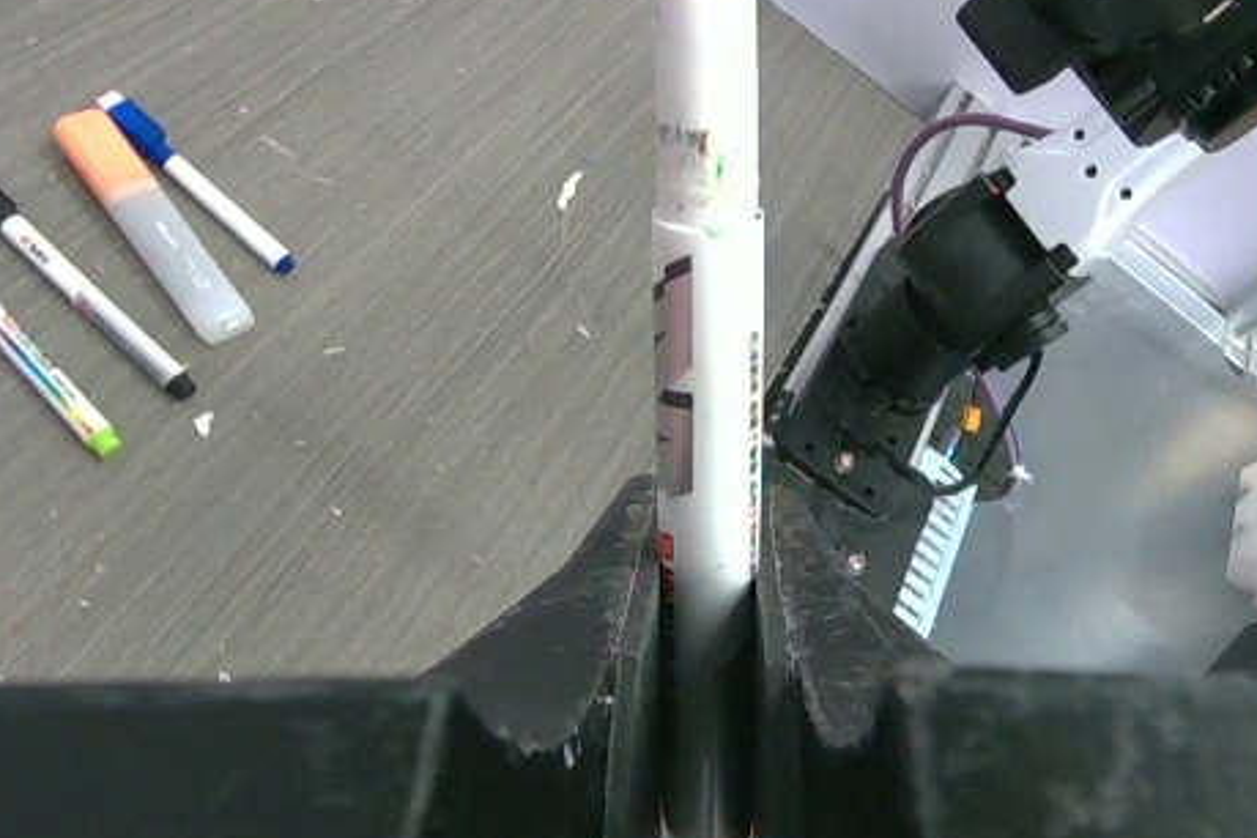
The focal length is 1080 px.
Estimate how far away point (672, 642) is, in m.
0.107
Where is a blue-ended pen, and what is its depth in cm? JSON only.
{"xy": [143, 130], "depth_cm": 46.6}
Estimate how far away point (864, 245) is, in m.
0.675
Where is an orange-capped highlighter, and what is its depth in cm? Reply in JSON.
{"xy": [89, 135], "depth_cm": 44.8}
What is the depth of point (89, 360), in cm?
41.9
